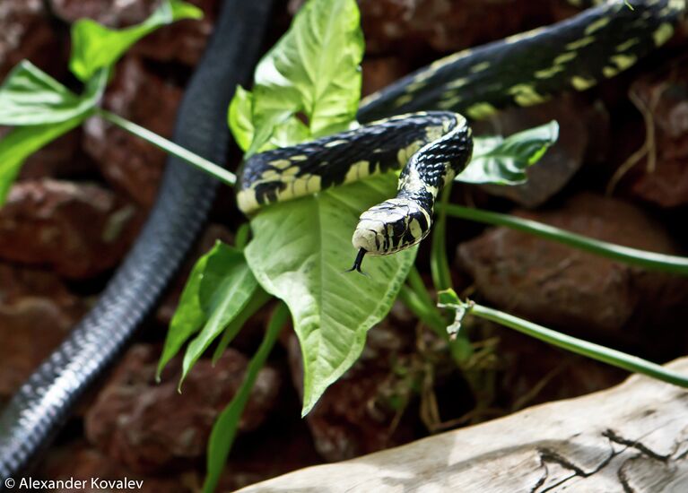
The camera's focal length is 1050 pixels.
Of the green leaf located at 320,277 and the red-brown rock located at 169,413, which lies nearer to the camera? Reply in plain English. In the comparison between the green leaf located at 320,277 and the red-brown rock located at 169,413, the closer to the camera is the green leaf.
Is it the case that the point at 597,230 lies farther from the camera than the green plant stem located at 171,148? yes
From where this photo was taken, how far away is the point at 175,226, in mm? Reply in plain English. From the lens, the point at 175,226 is about 713 millimetres away.
